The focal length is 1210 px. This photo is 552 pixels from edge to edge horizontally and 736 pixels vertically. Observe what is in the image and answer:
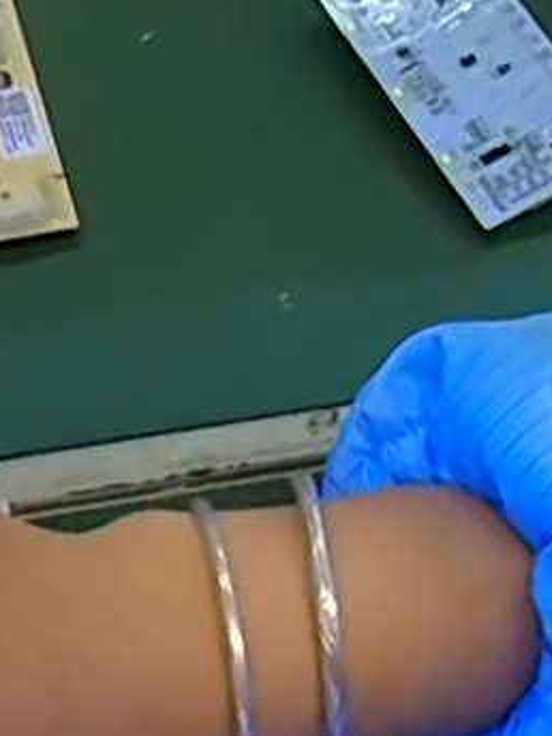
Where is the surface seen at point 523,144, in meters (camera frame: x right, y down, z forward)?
(0.078, -0.070, 0.388)

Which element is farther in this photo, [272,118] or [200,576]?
[272,118]

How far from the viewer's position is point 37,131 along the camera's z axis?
15.30 inches

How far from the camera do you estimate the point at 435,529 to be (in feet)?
0.800

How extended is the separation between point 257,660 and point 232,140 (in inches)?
9.04

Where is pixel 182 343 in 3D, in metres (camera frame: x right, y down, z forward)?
(-0.029, -0.007, 0.380)

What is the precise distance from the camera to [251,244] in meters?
0.390

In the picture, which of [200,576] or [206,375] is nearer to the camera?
[200,576]

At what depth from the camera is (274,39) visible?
418mm

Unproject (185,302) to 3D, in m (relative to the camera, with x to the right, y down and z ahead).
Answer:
(-0.029, -0.020, 0.385)

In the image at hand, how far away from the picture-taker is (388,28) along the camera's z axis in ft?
1.340

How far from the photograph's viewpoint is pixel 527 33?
16.00 inches

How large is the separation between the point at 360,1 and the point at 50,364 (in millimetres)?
161

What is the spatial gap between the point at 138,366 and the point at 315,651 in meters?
0.179

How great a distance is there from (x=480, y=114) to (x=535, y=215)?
0.123ft

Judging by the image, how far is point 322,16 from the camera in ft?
1.369

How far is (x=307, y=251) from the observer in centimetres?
38.9

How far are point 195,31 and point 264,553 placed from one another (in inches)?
9.87

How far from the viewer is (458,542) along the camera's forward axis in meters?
0.240

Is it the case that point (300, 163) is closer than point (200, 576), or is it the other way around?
point (200, 576)

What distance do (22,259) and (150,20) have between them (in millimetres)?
108
